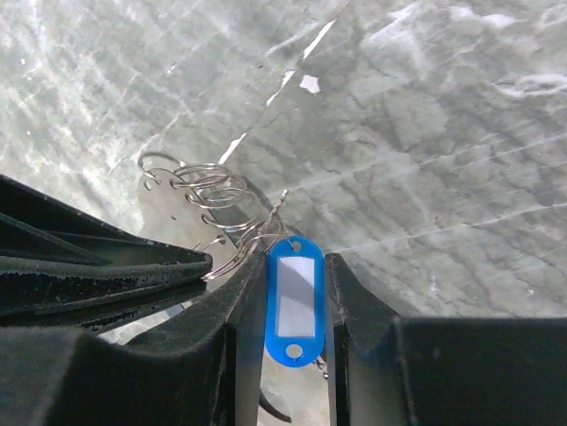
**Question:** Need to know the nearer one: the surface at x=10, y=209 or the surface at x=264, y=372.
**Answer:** the surface at x=10, y=209

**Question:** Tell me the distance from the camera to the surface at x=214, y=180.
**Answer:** 19.1 cm

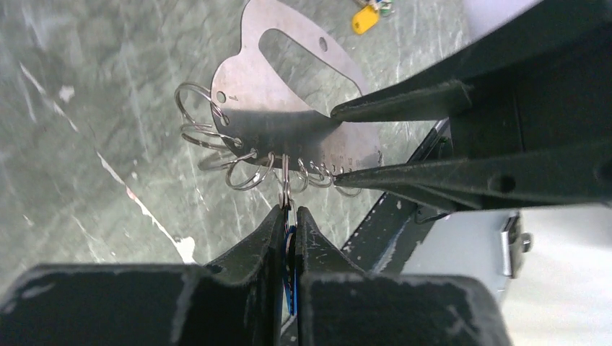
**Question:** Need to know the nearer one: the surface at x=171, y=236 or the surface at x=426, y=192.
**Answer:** the surface at x=426, y=192

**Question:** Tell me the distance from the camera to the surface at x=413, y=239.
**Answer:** 45.1 cm

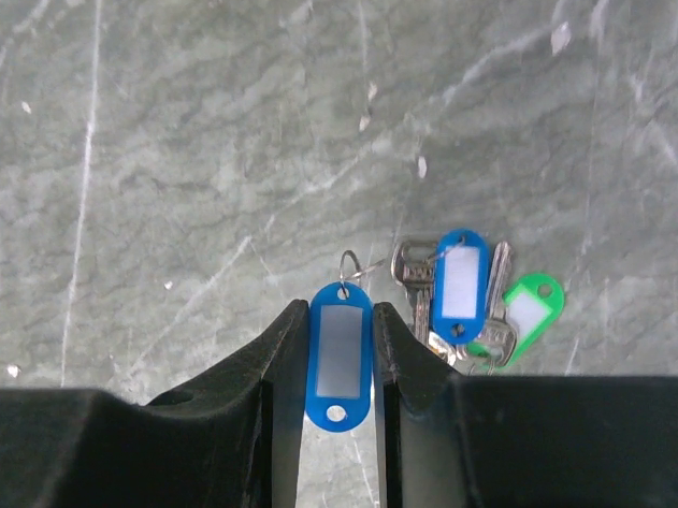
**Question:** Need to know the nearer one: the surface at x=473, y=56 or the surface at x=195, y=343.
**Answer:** the surface at x=473, y=56

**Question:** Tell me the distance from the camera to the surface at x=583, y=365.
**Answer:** 19.5 cm

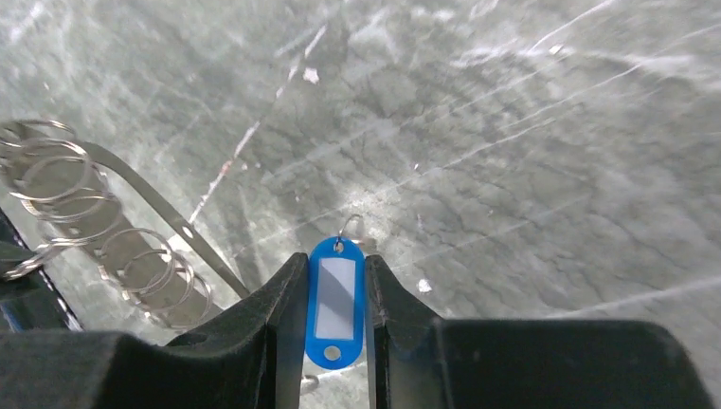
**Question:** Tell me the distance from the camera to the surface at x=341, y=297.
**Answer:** 14.6 cm

